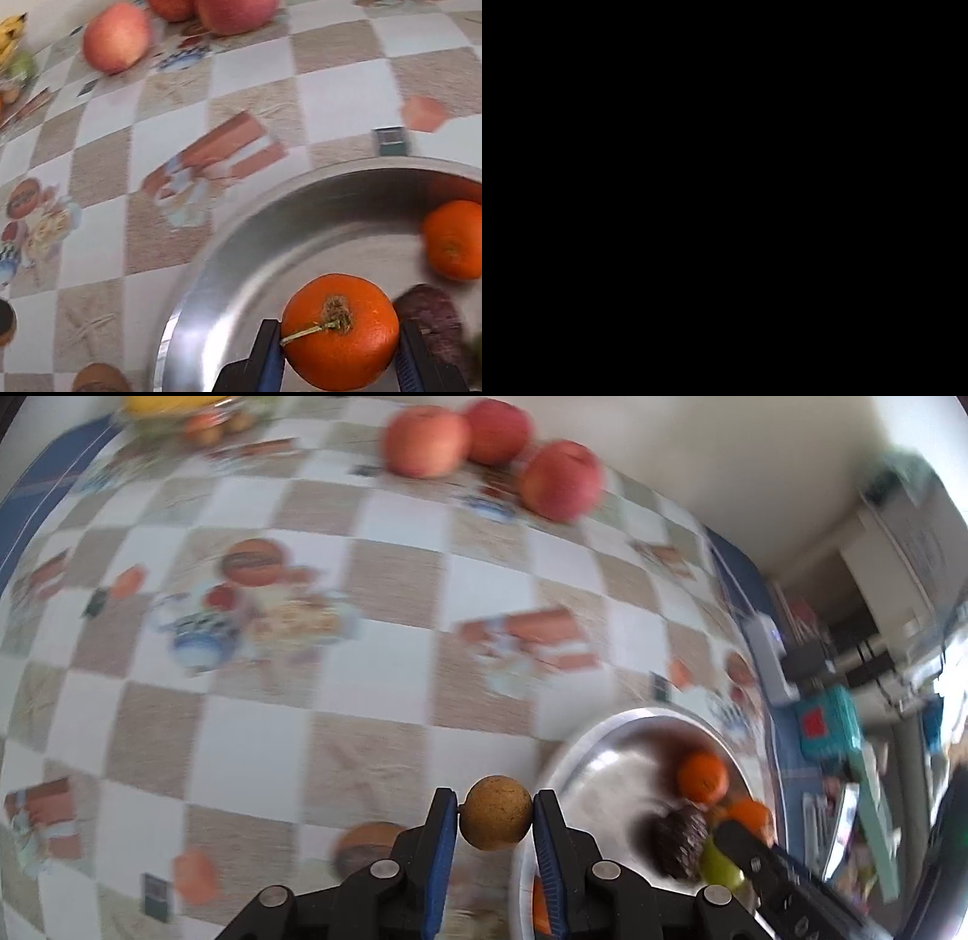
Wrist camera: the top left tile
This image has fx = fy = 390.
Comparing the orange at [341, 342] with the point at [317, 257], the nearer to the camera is the orange at [341, 342].
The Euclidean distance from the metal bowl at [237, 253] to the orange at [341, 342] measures 10.9cm.
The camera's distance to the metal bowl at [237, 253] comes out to 20.1cm.
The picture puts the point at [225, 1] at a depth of 30.4cm.
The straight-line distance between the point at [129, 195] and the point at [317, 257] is 15.0cm.
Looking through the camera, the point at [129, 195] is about 28.1cm away.
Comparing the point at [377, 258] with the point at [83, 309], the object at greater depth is the point at [83, 309].
